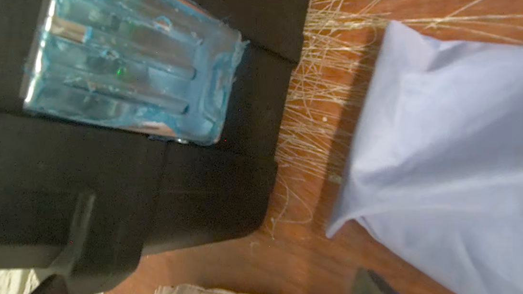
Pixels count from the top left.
(1) Does the fabric @ (513, 174) lie on the left-hand or right-hand side of the gripper?
Solution: Right.
(2) Along the direction of approach, how far does the fabric @ (513, 174) lie ahead of the tips? Give it in cm.
Solution: 2.5 cm.
(3) Which vertical way does the arm shift, in its camera's picture, to aim straight at the fabric @ (513, 174)?
Solution: Up.
